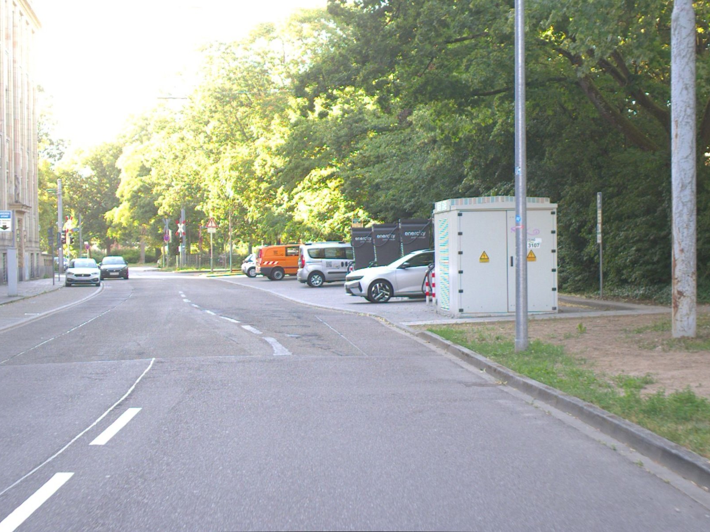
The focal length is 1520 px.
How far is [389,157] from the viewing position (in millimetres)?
64584

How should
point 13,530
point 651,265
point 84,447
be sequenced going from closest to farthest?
point 13,530 < point 84,447 < point 651,265

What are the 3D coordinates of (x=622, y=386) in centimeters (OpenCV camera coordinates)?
(277, 124, 1576)

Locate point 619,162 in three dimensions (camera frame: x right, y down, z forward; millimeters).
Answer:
(6668, -2597, 38329)

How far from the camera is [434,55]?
34.7 meters

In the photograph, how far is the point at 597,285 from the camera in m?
41.8

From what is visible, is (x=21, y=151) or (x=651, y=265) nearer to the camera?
(x=651, y=265)

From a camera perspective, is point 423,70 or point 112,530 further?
point 423,70

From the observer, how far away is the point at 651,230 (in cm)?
3530

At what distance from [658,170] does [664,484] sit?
87.0 ft

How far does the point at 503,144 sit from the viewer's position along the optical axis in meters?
45.3

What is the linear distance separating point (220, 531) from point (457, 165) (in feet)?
158

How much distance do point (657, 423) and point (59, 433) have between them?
16.0 feet

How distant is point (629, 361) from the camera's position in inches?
749

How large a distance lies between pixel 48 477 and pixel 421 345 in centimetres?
1385

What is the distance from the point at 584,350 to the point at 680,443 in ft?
33.3

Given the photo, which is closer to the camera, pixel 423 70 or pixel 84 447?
pixel 84 447

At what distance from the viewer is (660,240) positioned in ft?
119

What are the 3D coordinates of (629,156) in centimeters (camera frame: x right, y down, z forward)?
(677, -268, 3755)

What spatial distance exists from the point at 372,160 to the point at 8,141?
18.7 meters

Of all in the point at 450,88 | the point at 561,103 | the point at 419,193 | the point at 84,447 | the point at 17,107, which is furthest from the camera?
the point at 17,107

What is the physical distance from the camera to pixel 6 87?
72.4 metres

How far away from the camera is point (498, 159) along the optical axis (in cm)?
4529
